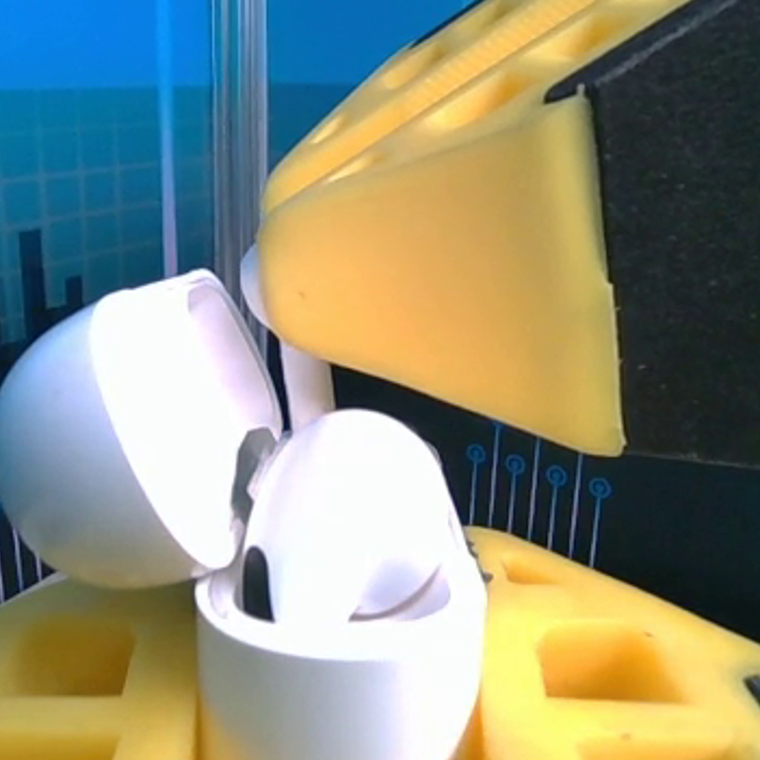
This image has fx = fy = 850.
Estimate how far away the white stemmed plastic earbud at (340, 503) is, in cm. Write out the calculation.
True span: about 1.5 cm
Endpoints: (307, 424), (386, 614)
Apparent span = sqrt((386 - 307)^2 + (614 - 424)^2) = 206 px
Distance from the camera = focal length * true span / apparent span = 850 * 1.5 / 206 = 6.2 cm
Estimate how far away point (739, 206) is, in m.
0.073
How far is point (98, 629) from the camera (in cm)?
6.7
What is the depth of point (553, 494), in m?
0.710
